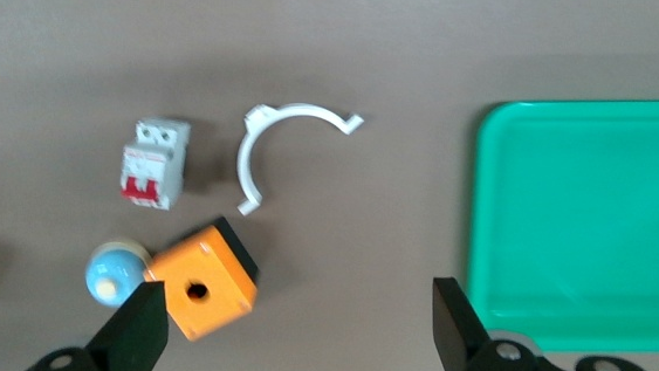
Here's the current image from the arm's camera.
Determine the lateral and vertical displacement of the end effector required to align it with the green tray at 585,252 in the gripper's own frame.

Right 28.3 cm; down 11.2 cm

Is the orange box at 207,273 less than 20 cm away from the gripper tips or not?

No

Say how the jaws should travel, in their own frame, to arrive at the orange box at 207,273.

Left 9.8 cm; down 10.7 cm; forward 24.1 cm

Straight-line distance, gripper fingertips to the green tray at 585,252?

Approximately 42.4 cm

